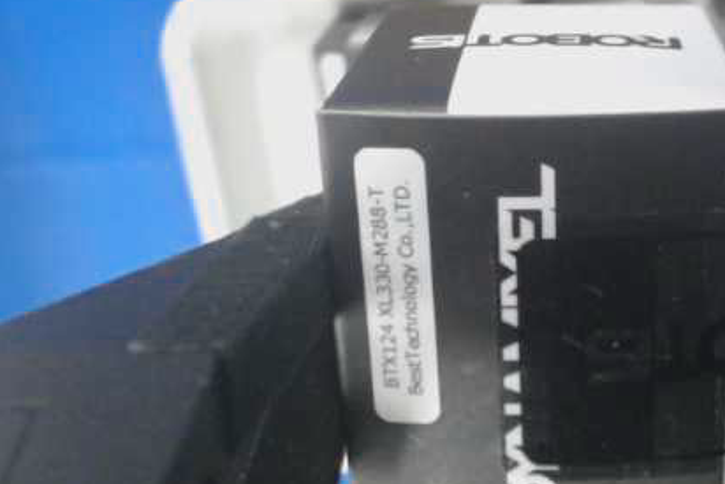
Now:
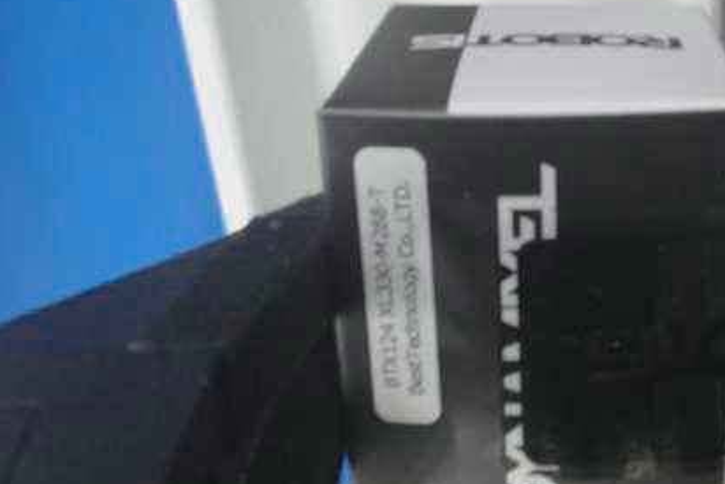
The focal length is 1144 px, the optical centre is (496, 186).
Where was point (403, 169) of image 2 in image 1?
moved
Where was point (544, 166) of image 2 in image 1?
moved
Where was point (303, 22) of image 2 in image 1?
hidden
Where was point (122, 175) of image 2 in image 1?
hidden
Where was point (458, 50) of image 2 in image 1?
moved
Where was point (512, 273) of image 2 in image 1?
moved
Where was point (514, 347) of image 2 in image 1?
moved
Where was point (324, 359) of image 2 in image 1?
on the gripper
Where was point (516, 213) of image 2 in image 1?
moved
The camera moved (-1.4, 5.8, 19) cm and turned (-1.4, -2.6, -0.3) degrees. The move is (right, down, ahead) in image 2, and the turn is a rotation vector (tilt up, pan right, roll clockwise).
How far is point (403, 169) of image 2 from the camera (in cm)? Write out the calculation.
Match in image 1: it moved, so can't triangulate
Estimated depth ≈ 12.0 cm
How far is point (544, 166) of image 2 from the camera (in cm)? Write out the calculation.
Match in image 1: it moved, so can't triangulate
Estimated depth ≈ 11.9 cm
